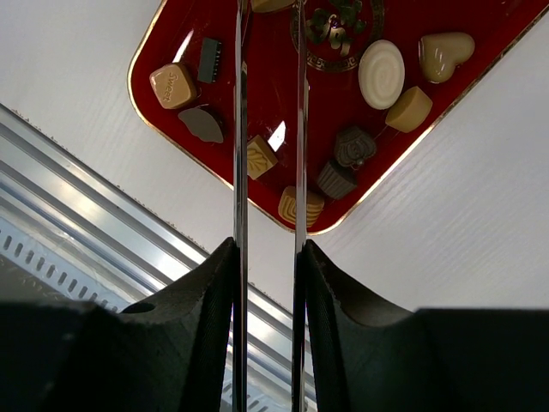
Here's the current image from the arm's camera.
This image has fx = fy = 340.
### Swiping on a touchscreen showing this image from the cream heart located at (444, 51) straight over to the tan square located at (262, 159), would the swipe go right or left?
Left.

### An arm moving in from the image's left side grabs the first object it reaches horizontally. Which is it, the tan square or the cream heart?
The tan square.

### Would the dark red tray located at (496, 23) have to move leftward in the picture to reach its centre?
Yes.

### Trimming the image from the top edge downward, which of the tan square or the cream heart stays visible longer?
The tan square.

